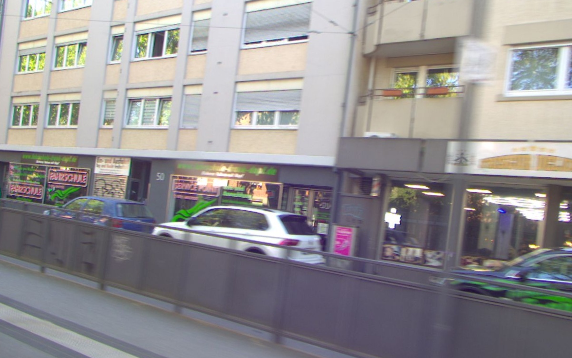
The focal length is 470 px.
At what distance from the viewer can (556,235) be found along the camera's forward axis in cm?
1108

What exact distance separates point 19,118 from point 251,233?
23.5 metres

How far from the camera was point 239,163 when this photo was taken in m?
16.9

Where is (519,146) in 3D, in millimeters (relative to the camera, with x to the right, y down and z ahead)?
(5020, -664, 10041)

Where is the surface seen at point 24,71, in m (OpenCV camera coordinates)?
(-15.13, -5.90, 28.26)

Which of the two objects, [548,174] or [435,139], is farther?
[435,139]

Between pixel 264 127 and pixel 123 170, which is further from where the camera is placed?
pixel 123 170

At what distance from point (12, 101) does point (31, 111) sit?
2.03 meters

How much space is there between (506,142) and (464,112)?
7452 millimetres

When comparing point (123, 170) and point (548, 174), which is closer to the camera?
point (548, 174)

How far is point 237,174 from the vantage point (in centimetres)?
1700

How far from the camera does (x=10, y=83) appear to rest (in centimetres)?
2625

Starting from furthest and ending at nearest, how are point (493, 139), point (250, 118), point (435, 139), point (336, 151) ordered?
1. point (250, 118)
2. point (336, 151)
3. point (493, 139)
4. point (435, 139)

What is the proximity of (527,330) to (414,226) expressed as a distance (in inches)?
619

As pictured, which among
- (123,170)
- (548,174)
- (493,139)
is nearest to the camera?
(548,174)

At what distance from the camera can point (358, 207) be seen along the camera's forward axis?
46.5 feet

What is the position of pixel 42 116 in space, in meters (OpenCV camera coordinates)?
(-12.21, -2.93, 24.18)

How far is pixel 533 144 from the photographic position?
991 centimetres

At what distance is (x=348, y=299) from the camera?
4186mm

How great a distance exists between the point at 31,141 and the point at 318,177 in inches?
676

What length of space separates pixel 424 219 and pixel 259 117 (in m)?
7.92

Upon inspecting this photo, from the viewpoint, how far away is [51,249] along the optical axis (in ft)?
22.7

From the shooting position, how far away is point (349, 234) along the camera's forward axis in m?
13.6
